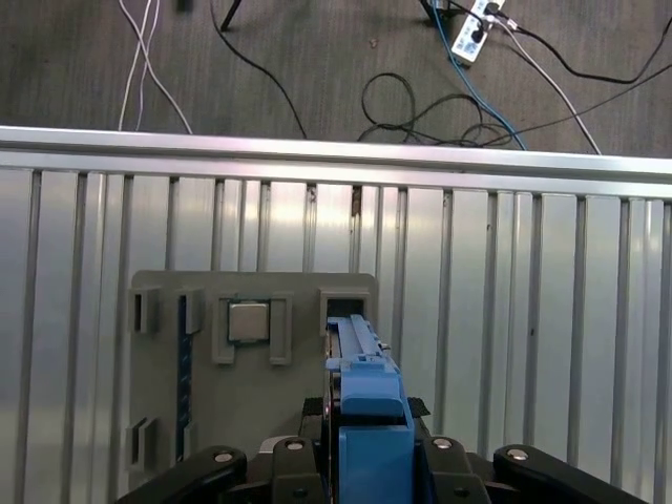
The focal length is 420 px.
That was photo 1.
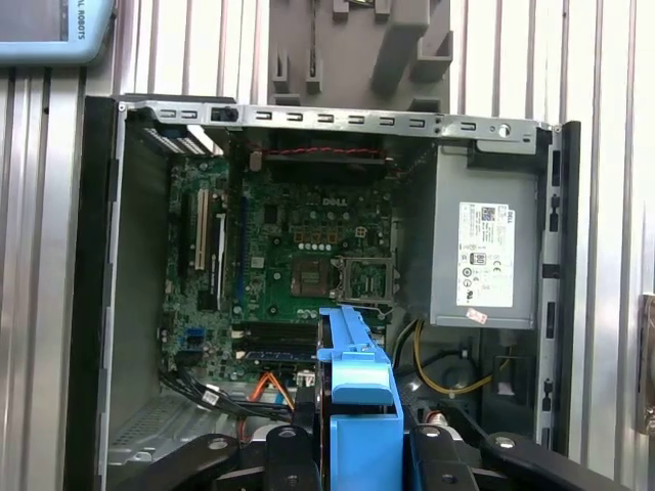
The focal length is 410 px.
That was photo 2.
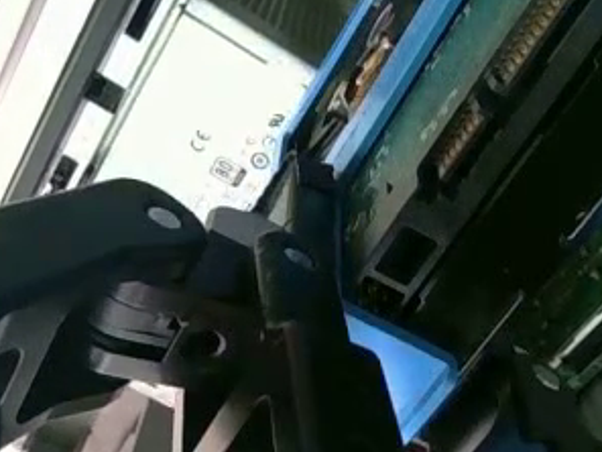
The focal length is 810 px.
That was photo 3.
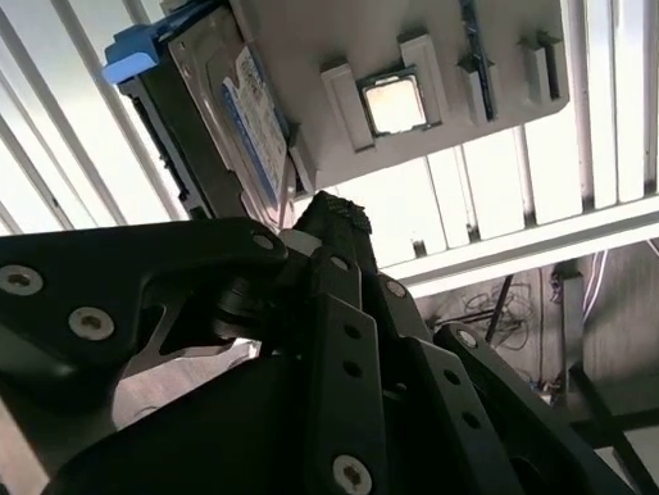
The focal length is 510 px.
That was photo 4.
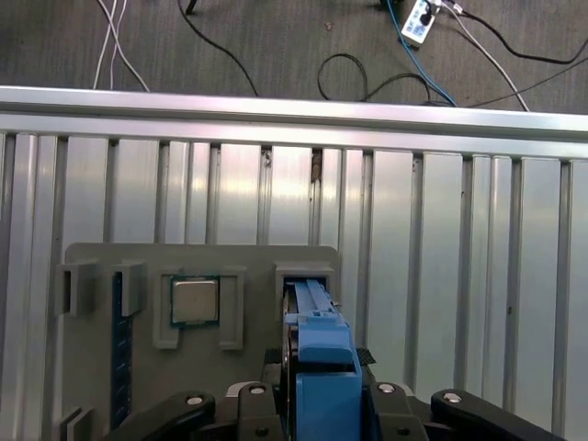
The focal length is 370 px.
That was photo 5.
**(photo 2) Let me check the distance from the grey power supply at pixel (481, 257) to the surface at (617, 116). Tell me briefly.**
Approximately 325 mm.

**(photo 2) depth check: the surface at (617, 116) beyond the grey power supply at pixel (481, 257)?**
Yes

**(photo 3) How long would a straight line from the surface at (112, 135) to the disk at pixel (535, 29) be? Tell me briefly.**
Roughly 214 mm in a straight line.

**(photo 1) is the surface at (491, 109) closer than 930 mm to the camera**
No

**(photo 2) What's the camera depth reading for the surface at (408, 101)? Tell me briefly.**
Roughly 459 mm from the viewpoint.

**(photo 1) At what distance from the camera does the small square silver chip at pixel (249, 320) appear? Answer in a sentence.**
I'd say 343 mm.

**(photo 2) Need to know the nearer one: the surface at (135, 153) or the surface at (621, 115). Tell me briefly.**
Looks like the surface at (135, 153).

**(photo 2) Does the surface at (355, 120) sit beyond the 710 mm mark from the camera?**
No

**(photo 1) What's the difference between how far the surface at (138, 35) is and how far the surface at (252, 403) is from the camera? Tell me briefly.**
Around 866 mm, I think.

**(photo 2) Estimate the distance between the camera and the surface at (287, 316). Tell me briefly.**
Around 441 mm.

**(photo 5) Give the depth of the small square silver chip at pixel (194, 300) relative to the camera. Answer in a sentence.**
It's 264 mm away.

